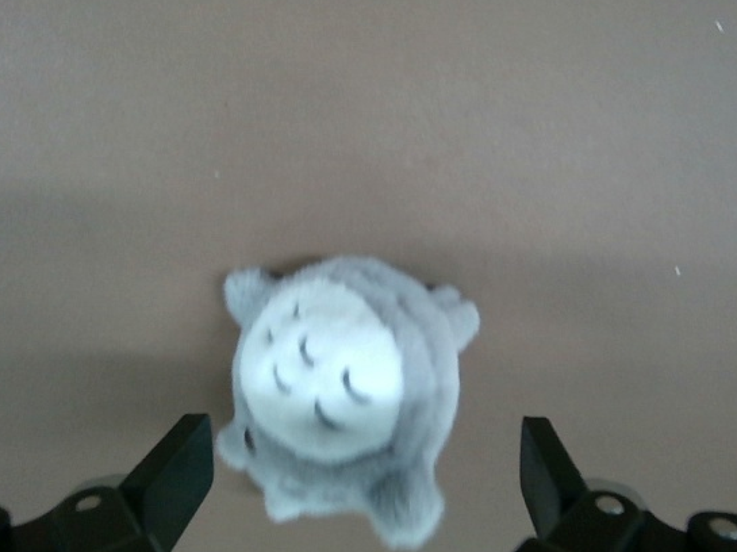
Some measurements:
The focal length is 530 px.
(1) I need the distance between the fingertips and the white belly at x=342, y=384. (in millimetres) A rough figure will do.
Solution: 21 millimeters.
